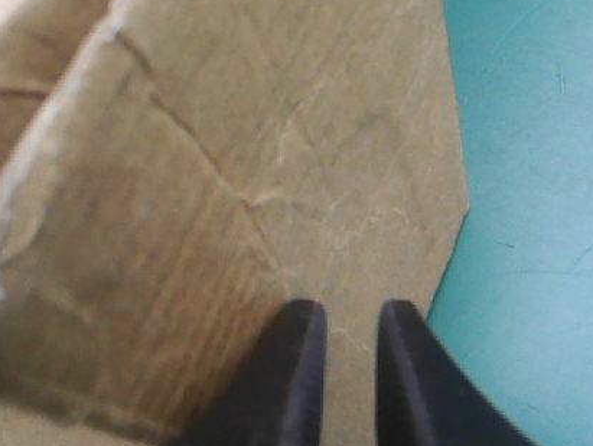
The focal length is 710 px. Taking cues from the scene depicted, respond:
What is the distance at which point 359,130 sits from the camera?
0.410 ft

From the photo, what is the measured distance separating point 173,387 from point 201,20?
47 millimetres

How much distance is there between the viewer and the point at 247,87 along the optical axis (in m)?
0.090

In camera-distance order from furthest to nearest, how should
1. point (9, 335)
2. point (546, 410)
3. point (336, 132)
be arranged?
point (546, 410) → point (336, 132) → point (9, 335)

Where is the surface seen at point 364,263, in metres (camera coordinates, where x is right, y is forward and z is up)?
(0.014, 0.148, -0.008)

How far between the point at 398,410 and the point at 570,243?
6.20 inches

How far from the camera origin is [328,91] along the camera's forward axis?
0.358 feet

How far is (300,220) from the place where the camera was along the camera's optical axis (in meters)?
0.115

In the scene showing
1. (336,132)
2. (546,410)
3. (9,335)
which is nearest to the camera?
(9,335)

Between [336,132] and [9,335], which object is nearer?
[9,335]

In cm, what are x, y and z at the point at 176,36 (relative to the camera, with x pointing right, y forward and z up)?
(-1.3, 7.5, 2.0)

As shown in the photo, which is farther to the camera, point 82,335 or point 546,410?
point 546,410

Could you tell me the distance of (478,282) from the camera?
236 millimetres

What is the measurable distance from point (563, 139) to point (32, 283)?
0.210 m

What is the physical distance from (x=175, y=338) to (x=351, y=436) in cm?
10.0

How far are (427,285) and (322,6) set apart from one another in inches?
5.18

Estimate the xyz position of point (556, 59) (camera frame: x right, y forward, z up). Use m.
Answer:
(0.094, 0.249, 0.059)

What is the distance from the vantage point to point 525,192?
0.240 m

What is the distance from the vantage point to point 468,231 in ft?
0.794

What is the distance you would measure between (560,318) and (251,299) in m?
0.150

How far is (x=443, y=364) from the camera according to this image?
97 mm

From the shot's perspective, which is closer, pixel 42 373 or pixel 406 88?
pixel 42 373

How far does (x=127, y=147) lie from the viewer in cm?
7.5
